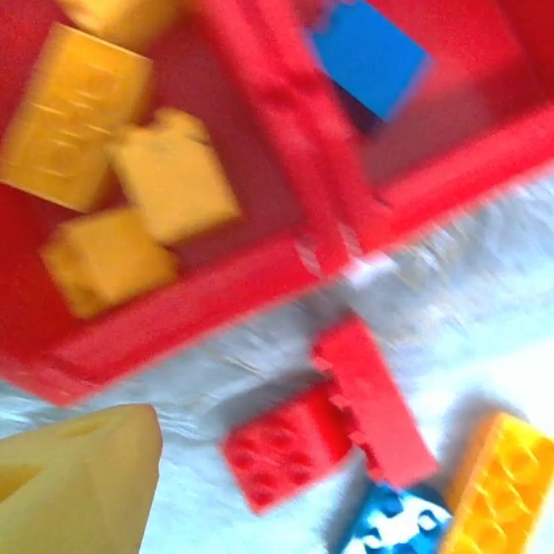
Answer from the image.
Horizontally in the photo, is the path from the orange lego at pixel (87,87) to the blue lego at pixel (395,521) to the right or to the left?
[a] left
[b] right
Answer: b
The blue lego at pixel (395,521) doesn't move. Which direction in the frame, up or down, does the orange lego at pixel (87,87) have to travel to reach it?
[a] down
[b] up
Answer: a
